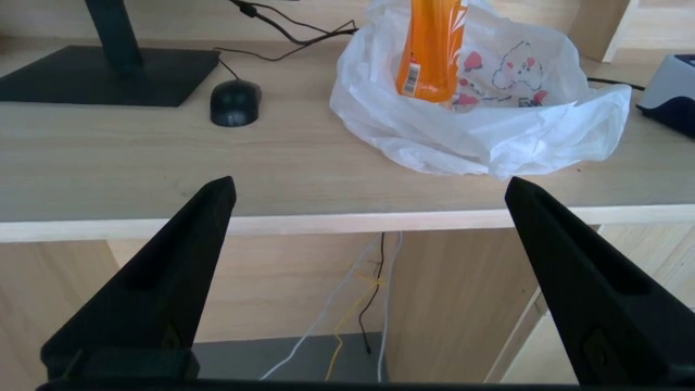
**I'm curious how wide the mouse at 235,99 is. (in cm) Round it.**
5 centimetres

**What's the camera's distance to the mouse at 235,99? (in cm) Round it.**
38 centimetres

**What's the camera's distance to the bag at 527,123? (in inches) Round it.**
9 inches

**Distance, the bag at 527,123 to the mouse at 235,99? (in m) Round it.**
0.29 metres

